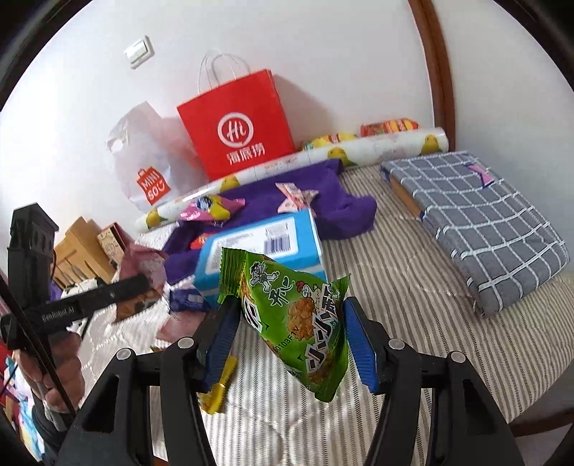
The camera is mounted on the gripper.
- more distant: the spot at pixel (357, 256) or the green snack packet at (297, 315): spot at pixel (357, 256)
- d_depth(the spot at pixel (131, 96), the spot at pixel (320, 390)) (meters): 0.33
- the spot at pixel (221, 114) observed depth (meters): 0.42
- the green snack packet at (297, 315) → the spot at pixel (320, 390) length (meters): 0.04
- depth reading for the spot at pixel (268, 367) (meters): 0.20
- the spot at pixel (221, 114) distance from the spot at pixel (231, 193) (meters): 0.19
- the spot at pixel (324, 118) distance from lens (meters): 0.54
